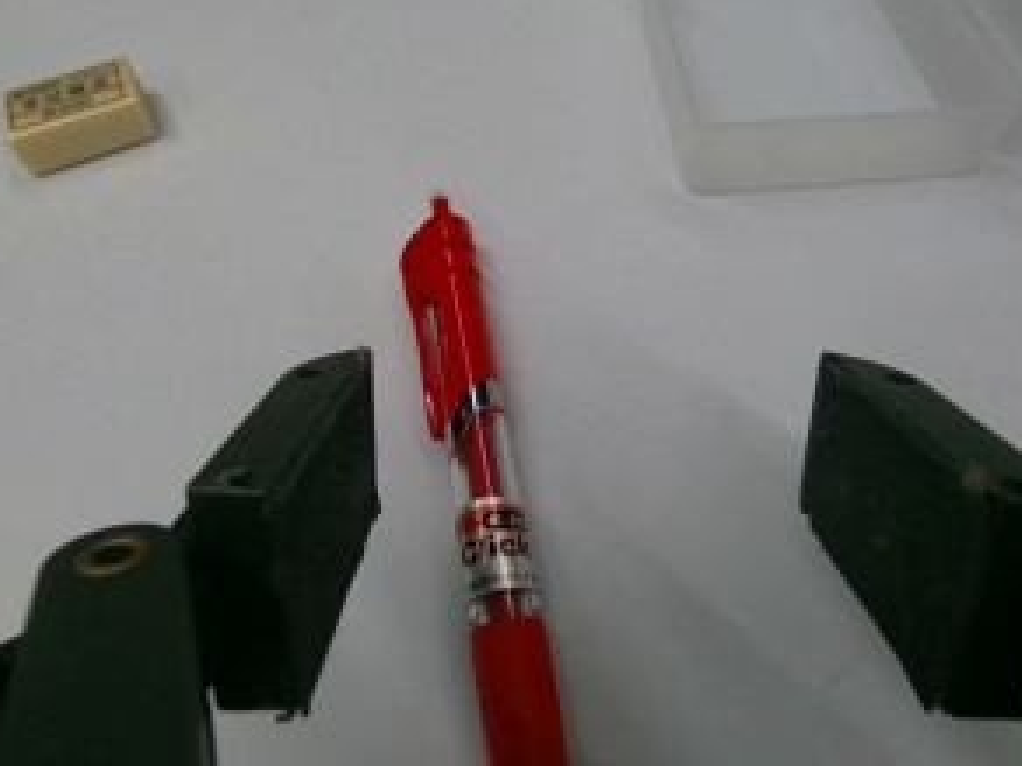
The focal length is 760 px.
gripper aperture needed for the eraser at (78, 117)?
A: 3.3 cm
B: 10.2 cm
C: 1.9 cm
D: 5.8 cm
A
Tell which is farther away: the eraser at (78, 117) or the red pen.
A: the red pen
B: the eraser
B
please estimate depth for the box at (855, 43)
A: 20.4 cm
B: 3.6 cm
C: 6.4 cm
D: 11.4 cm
A
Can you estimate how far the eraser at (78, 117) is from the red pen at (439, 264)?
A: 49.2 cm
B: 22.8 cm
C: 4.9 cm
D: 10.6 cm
D
